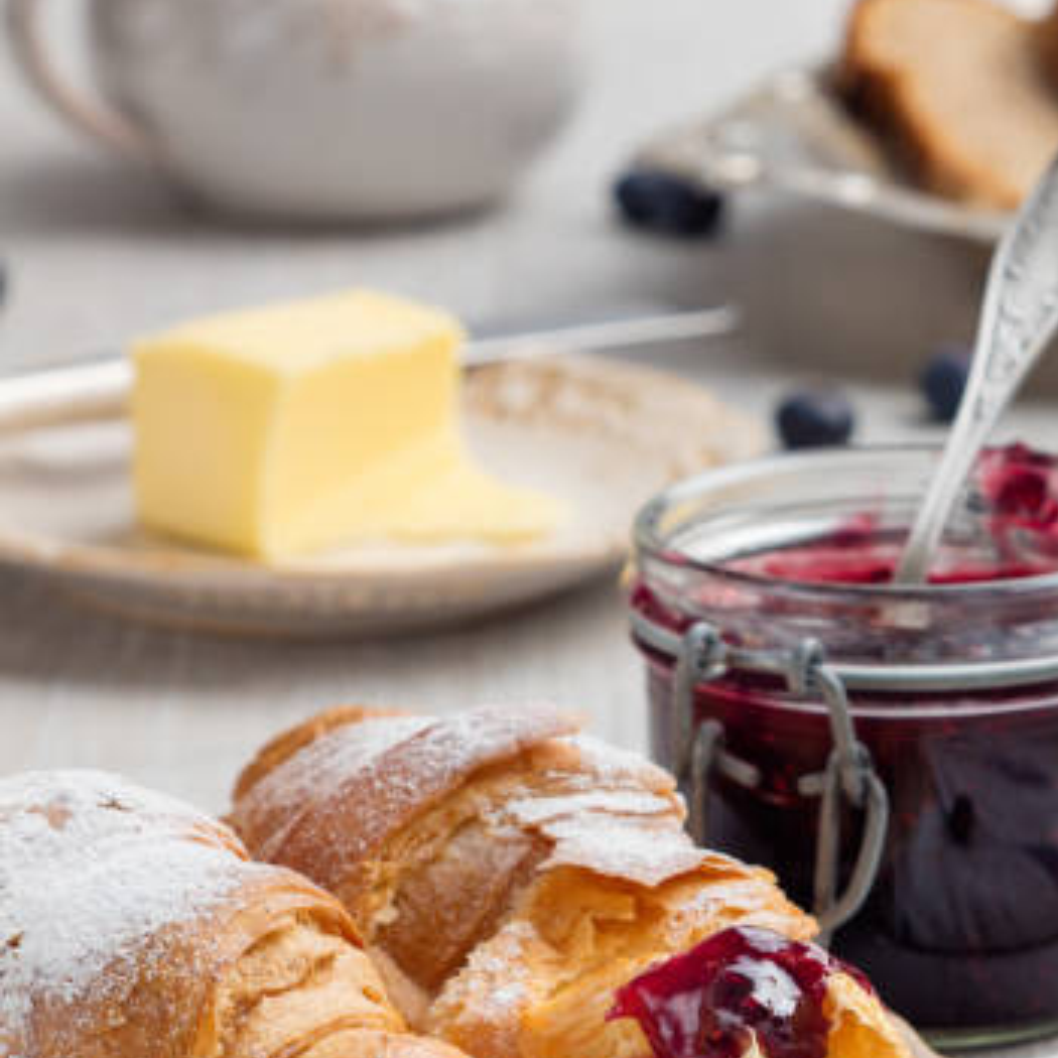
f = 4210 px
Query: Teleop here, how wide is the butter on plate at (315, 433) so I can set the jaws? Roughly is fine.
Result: 0.05 m
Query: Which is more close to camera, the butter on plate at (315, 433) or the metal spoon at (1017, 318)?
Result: the metal spoon
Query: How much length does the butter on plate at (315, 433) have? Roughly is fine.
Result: 0.09 m
